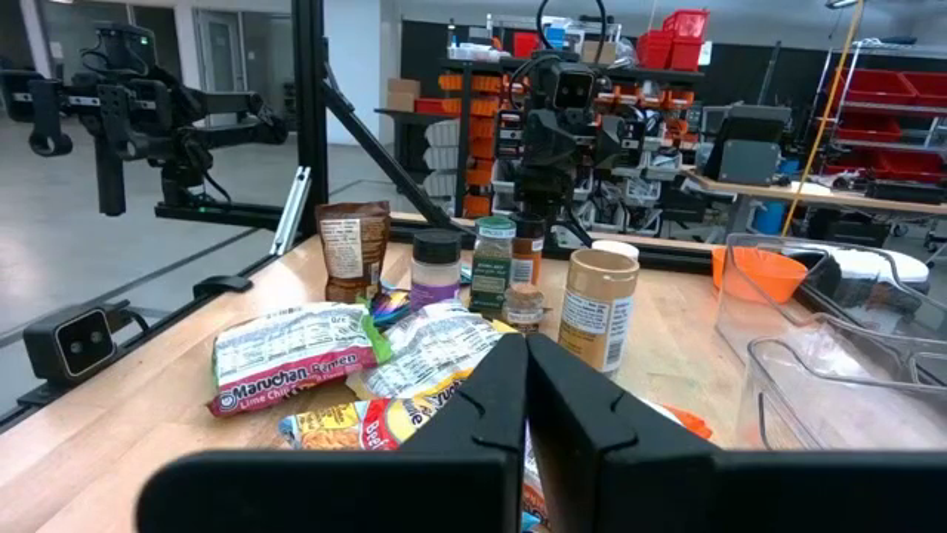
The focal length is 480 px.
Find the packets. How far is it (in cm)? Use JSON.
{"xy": [296, 363], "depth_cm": 35.4}
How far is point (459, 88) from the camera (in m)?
2.588
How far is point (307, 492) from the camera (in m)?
0.036
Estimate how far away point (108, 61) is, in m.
0.620
